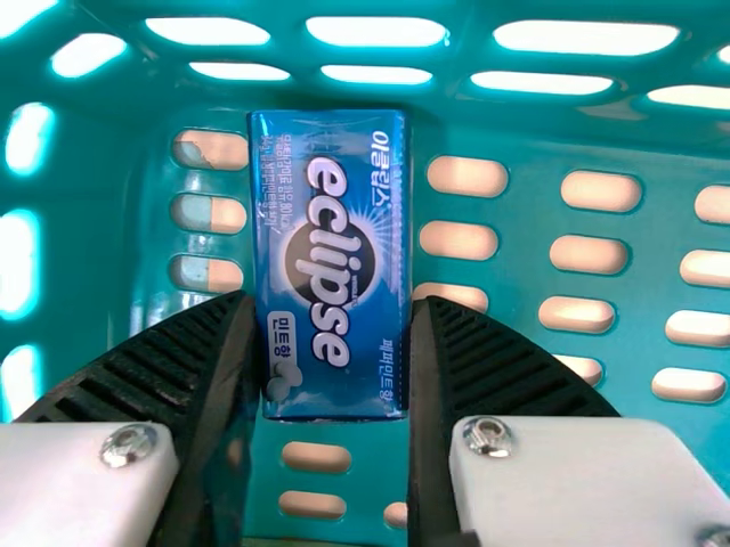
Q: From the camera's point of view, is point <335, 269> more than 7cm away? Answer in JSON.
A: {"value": true}
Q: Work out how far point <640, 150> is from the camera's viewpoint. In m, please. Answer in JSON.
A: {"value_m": 0.118}
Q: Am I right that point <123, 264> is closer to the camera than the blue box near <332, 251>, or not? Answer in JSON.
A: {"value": false}
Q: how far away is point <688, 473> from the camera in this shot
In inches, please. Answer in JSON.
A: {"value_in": 2.4}
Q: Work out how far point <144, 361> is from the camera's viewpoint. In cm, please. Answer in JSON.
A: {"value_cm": 9.1}
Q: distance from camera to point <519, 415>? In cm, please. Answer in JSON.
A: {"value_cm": 7.8}
